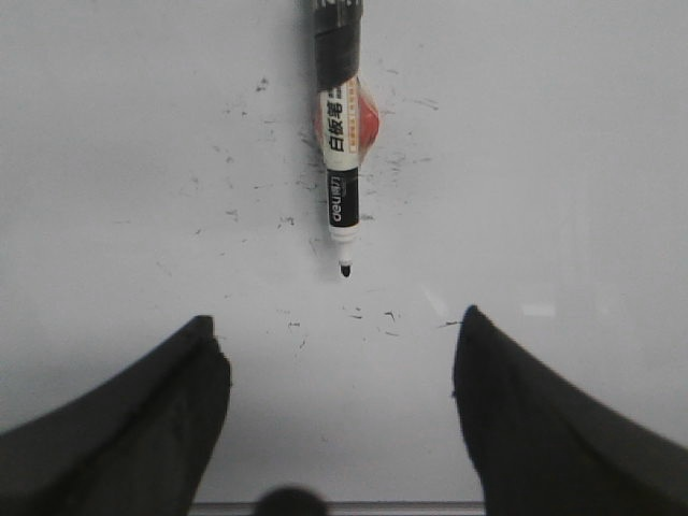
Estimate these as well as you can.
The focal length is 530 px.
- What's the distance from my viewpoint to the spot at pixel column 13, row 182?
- Roughly 26.0 centimetres.
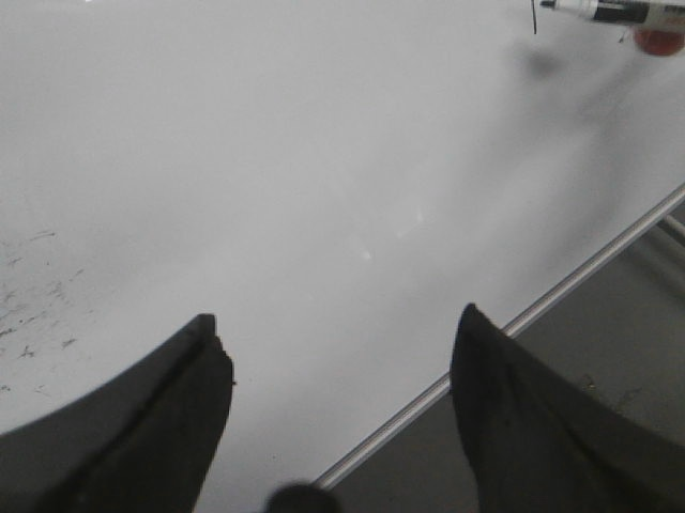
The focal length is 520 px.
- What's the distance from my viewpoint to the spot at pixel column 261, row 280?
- Roughly 33.4 centimetres.
